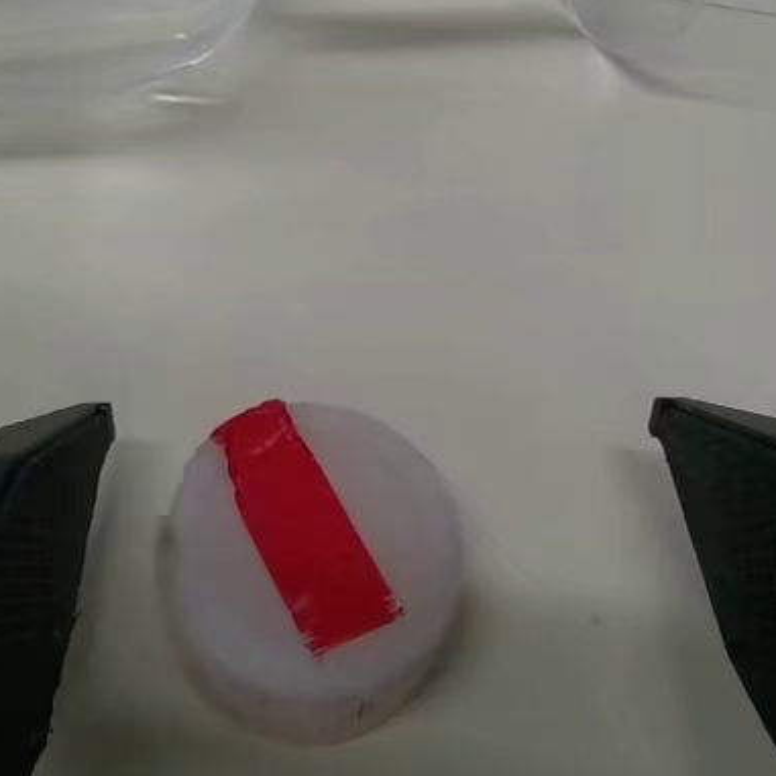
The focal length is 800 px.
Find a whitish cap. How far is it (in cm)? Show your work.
Location: (314, 567)
Edge pixels: (279, 736), (344, 408)
Apparent span = √((344 - 279)² + (736 - 408)²) = 334 px
True span ≈ 3.8 cm
Depth = focal length · true span / apparent span = 800 · 3.8 / 334 = 9.1 cm
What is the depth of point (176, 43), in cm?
16.0
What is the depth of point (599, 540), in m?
0.100
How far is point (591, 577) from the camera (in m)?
0.097
